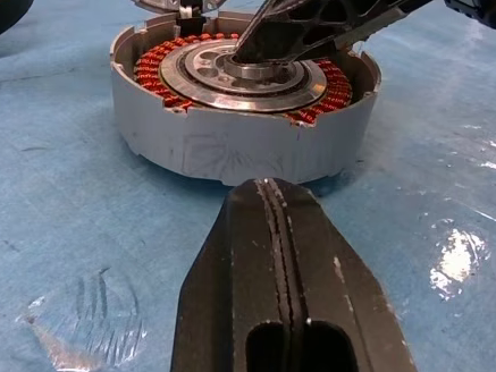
Prompt: Does the small wrinkle fit in 10 millimeters of space side to side?
A) Yes B) No
Response: B

Prompt: Need the farther of the small wrinkle and the motor housing from the camera.
A) the small wrinkle B) the motor housing
Response: B

